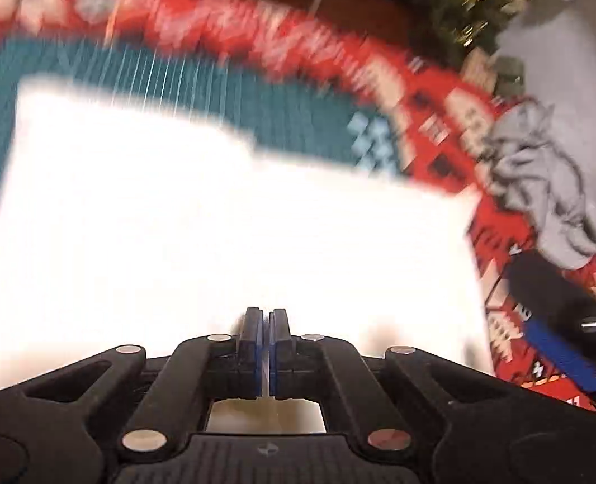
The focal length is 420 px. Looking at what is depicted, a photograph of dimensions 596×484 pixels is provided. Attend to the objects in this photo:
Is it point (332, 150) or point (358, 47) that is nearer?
point (332, 150)

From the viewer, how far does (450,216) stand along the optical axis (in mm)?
275

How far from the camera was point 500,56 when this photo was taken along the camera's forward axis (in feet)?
3.933

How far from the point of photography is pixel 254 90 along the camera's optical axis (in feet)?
0.897

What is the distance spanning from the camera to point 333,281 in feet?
0.749

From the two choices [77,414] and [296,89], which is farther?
[296,89]

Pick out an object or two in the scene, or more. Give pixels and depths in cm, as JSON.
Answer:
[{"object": "sweater", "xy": [214, 235], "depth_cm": 20.9}]

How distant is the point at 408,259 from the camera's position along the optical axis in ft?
0.833

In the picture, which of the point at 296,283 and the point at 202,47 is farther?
the point at 202,47

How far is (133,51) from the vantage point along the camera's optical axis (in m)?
0.243

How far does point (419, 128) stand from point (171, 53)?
21.2 centimetres

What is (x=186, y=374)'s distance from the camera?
0.279ft

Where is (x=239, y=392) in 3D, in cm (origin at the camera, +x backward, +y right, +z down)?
(-10.4, -1.5, 4.0)

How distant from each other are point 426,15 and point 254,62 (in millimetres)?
1415

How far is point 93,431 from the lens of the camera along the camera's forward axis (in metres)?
0.062

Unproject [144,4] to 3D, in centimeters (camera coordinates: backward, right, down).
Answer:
(-26.7, -11.6, -18.3)

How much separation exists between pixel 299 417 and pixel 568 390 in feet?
0.910

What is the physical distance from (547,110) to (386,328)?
31.6 centimetres
